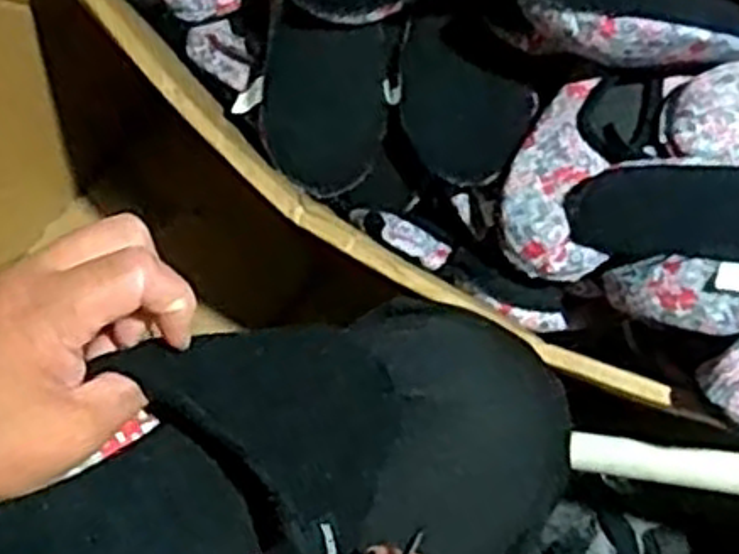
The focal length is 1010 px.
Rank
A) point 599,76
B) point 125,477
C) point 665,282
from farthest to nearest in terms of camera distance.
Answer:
point 599,76
point 665,282
point 125,477

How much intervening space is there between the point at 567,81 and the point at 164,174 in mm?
380

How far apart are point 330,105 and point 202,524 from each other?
1.404 feet

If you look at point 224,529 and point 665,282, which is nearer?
point 224,529

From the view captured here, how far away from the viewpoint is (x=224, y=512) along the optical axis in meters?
0.391

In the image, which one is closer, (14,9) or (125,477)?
(125,477)

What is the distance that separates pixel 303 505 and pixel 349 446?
0.115 ft

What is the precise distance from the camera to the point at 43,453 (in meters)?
0.358

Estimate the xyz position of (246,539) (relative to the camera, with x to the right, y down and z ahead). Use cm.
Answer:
(-4.9, 10.4, 39.4)

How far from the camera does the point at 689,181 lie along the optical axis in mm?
622

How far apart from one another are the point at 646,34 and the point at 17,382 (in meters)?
0.451

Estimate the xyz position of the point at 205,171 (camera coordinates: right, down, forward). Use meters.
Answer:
(-0.144, -0.091, 0.900)

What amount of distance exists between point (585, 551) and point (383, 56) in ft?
1.305

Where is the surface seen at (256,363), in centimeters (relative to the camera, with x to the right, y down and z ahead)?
(-4.5, 3.6, 40.6)

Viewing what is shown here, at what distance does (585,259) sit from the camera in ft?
2.183

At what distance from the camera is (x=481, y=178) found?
714 mm

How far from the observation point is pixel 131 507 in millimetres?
380

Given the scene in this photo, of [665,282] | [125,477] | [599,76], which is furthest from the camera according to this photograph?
[599,76]

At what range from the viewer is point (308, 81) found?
756mm

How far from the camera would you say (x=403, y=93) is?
74.4cm

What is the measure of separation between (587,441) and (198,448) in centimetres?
31.8

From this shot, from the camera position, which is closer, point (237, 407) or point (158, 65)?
point (237, 407)

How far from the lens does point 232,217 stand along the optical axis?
0.895 m
